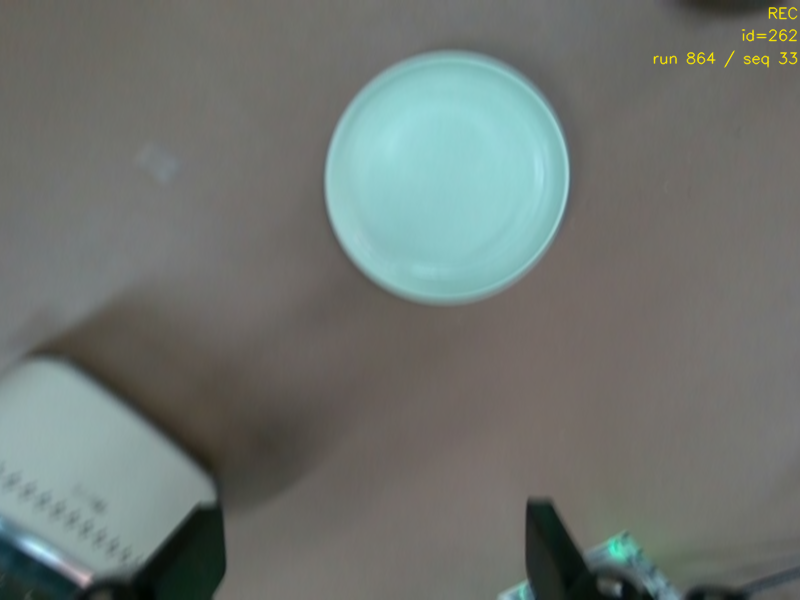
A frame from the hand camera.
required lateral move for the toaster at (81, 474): left
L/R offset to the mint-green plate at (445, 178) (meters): right: 0.04
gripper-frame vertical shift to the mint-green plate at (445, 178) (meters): up: 0.16
